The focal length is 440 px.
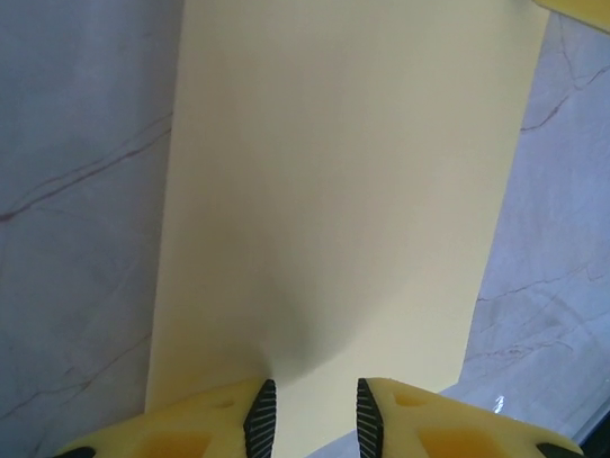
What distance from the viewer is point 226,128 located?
6.6 cm

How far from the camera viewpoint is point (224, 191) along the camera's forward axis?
0.07 meters

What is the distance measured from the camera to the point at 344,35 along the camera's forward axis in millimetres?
71

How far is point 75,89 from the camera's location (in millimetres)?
53

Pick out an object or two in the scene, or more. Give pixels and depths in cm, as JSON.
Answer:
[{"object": "paper", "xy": [338, 163], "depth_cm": 8.1}]

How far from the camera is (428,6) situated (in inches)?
3.12

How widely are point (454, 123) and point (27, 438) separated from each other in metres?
0.10

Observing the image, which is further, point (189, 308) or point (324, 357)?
point (324, 357)

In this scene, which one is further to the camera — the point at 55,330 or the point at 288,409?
the point at 288,409

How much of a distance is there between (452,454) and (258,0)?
74mm

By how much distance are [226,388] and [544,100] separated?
10.4 centimetres

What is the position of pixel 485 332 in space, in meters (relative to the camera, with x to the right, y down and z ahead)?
(0.060, 0.034, 0.145)

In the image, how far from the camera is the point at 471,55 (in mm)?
91

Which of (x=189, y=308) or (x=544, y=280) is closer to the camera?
(x=189, y=308)

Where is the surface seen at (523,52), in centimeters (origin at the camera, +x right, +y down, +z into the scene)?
(5.0, -4.1, 10.1)

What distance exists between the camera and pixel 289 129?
0.07 meters

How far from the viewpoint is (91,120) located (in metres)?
0.06
